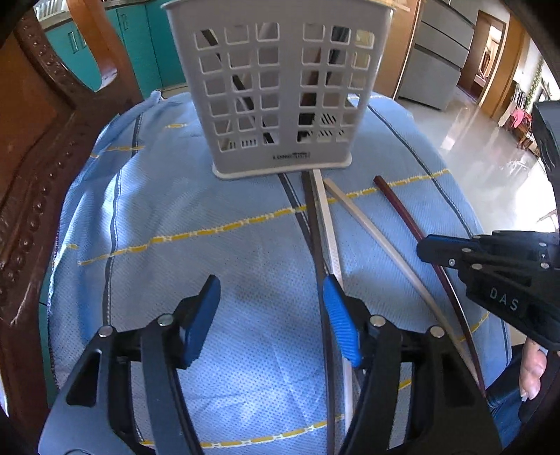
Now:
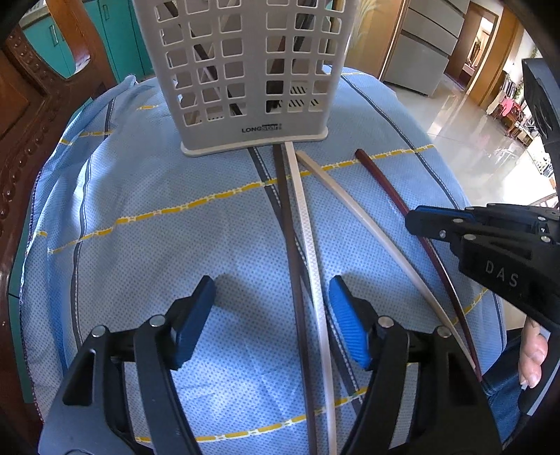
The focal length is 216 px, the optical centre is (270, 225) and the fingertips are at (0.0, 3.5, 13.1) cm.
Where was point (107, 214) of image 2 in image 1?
[140, 231]
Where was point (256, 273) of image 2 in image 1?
[288, 294]
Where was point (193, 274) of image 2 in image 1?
[229, 293]
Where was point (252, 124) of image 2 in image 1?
[283, 151]
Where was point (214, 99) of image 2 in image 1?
[249, 127]
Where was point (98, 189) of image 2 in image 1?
[129, 205]
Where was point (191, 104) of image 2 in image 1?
[226, 131]
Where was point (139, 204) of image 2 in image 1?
[174, 225]
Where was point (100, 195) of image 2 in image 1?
[132, 212]
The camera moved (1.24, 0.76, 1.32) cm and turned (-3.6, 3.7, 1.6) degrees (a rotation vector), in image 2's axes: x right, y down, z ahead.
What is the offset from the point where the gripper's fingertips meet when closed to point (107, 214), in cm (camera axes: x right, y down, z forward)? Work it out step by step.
In image 1: (140, 231)
Lens distortion: too large to triangulate
Depth: about 13.6 cm
Right of the camera: about -13.1 cm
Down from the camera: about -0.9 cm
From the fingertips = (right, down, depth) - fingertips = (-13.1, -0.9, 13.6) - (0.0, 3.5, 13.1) = (-13.1, -4.4, 0.5) cm
Would closing now pinch that exact spot? no
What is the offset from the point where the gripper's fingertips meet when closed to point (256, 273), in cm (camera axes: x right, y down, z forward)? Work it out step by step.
In image 1: (288, 294)
Lens distortion: small
Without the rotation = (288, 294) rotated by (3.6, -3.7, -1.6) degrees = (276, 279)
Disparity in x = 276 - 256 = 20 px
Pixels from centre = 276 - 270 = 6 px
Depth = (focal length * move right - pixels from centre * move ahead) / disparity = (216 * 1.24 - 6 * 1.32) / 20 = (267.84 - 7.92) / 20 = 259.92 / 20 = 13.0 cm
Right of the camera = (x - centre x) * depth / focal length = (256 - 270) * 13.0 / 216 = -0.8 cm
Down from the camera = (y - centre y) * depth / focal length = (273 - 225) * 13.0 / 216 = 2.9 cm
From the fingertips = (right, down, depth) - fingertips = (-0.8, 2.9, 13.0) - (0.0, 3.5, 13.1) = (-0.8, -0.6, -0.1) cm
Would closing now pinch that exact spot? yes
